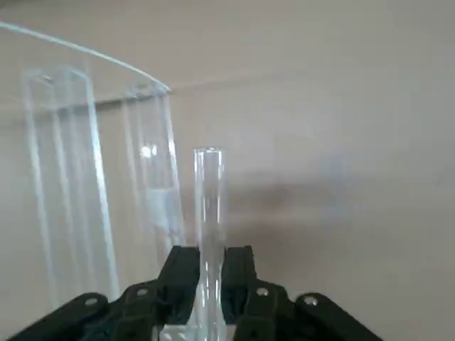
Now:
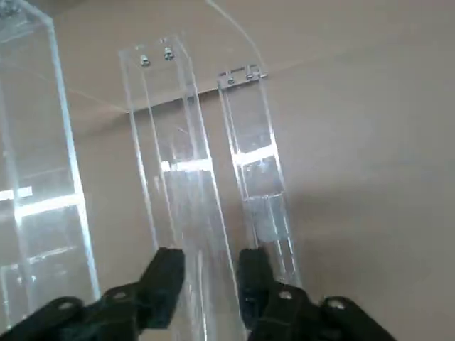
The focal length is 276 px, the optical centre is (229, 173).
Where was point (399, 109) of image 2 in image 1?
[269, 129]
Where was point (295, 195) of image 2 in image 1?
[185, 190]
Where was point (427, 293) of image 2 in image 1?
[275, 272]
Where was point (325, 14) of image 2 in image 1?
[221, 44]
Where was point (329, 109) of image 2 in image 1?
[217, 123]
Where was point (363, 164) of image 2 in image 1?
[239, 170]
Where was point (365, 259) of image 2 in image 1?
[233, 245]
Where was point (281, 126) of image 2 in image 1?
[179, 133]
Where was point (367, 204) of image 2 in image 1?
[238, 202]
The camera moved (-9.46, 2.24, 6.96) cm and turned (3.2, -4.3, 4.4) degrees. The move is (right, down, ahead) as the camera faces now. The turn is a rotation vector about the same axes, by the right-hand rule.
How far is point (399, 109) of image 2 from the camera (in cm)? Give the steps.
In image 1: (269, 129)
Lens distortion: small
Corrected for the turn = (269, 129) rotated by (-3.2, 4.3, -4.4) degrees = (287, 140)
Parallax in x = 287 - 399 = -112 px
Pixels from centre = 287 - 229 = 58 px
Depth = (focal length * move right - pixels from centre * move ahead) / parallax = (276 * (-9.46) - 58 * 6.96) / (-112) = (-2610.96 - 403.68) / (-112) = -3014.64 / (-112) = 26.9 cm
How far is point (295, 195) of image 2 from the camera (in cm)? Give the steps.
In image 1: (185, 190)
Lens distortion: small
Corrected for the turn = (185, 190) rotated by (-3.2, 4.3, -4.4) degrees = (208, 208)
Parallax in x = 208 - 295 = -87 px
Pixels from centre = 208 - 229 = -21 px
Depth = (focal length * move right - pixels from centre * move ahead) / parallax = (276 * (-9.46) - (-21) * 6.96) / (-87) = (-2610.96 - (-146.16)) / (-87) = -2464.8 / (-87) = 28.3 cm
